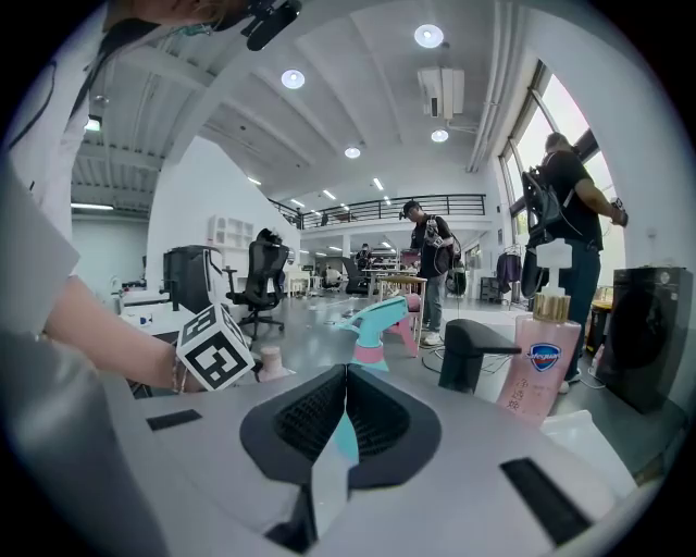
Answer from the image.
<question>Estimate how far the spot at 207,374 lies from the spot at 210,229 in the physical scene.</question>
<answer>3.85 meters</answer>
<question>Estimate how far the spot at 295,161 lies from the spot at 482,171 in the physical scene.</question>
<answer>7.74 meters</answer>
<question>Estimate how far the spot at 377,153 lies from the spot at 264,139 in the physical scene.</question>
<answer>4.60 meters</answer>
